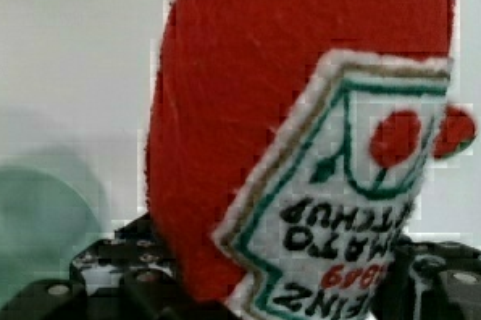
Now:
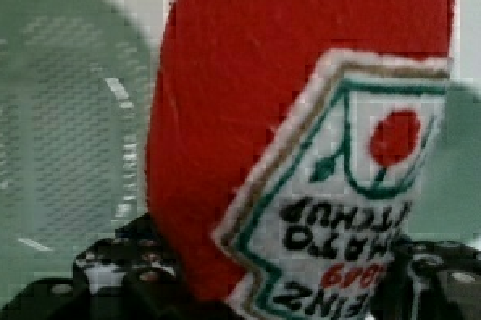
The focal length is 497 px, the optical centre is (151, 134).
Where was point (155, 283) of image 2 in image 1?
on the gripper
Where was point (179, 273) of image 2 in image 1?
on the gripper
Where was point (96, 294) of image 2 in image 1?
on the gripper
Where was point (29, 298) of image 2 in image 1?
on the gripper
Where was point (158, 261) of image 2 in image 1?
on the gripper
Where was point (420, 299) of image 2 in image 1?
on the gripper
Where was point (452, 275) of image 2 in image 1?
on the gripper
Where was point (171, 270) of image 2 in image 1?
on the gripper
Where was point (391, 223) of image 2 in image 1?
on the gripper
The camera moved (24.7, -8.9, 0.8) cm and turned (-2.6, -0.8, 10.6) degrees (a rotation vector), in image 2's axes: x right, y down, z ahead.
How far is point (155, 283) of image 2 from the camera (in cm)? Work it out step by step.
In image 1: it moves with the camera, so can't triangulate
Depth ~ 10.6 cm
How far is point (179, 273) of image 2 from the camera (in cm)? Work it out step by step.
In image 1: it moves with the camera, so can't triangulate
Depth ~ 11.5 cm
